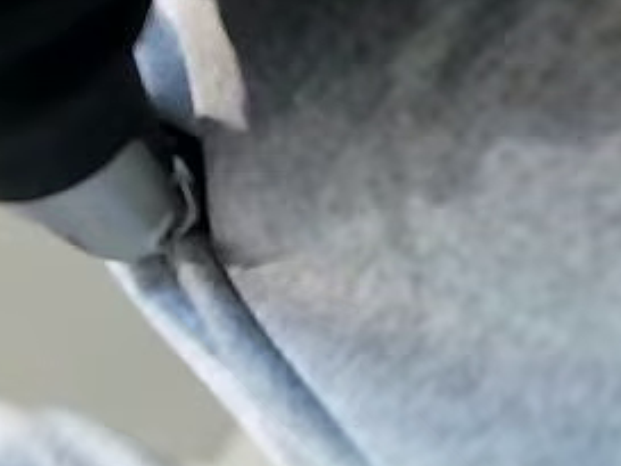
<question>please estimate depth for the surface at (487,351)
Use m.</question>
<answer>Roughly 0.084 m from the viewpoint.</answer>
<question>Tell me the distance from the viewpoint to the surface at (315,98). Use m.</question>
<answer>0.098 m, roughly.</answer>
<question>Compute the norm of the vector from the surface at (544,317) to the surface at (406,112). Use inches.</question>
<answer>Close to 1.2 in.</answer>
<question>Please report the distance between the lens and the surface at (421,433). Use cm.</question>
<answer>About 8.6 cm.</answer>
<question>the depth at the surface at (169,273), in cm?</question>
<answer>11.1 cm, roughly.</answer>
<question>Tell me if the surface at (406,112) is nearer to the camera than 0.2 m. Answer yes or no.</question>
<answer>yes</answer>
